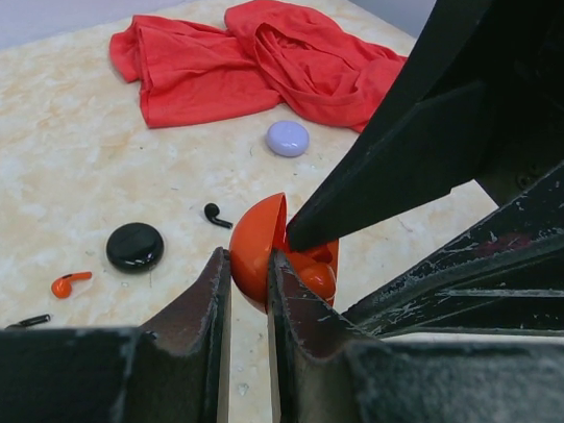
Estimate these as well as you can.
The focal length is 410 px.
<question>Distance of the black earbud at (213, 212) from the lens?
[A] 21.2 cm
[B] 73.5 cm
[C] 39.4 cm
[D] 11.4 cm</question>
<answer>C</answer>
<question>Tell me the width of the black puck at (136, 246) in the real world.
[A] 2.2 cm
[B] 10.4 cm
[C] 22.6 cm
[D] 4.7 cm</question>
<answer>D</answer>
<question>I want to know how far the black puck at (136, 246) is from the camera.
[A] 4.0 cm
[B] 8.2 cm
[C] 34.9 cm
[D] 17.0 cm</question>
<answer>C</answer>
